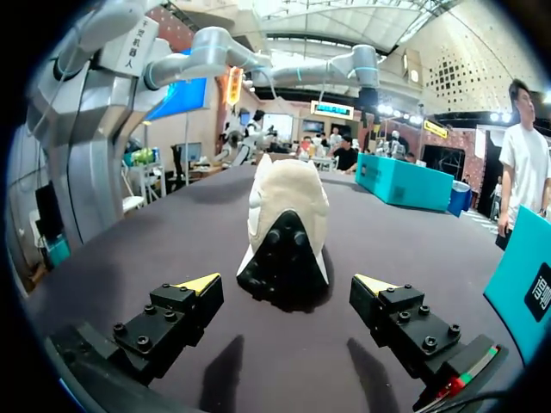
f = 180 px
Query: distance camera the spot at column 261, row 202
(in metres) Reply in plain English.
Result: The spot at column 261, row 202 has a depth from the camera of 0.144 metres.
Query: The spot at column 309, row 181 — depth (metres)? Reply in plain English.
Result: The depth of the spot at column 309, row 181 is 0.138 metres.
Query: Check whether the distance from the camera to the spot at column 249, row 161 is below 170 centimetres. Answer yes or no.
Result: no
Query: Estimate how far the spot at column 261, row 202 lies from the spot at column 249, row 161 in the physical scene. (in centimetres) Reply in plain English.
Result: The estimated distance from the spot at column 261, row 202 to the spot at column 249, row 161 is 366.0 centimetres.
